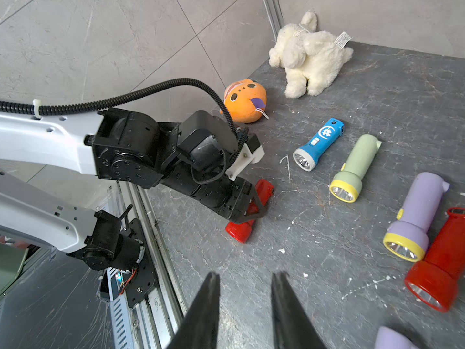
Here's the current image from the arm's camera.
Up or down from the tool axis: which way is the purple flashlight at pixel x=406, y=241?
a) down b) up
a
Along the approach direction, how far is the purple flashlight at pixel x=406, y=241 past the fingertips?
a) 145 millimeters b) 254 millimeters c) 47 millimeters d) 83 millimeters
a
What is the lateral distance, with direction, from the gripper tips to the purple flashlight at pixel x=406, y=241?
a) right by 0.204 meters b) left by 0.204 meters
a
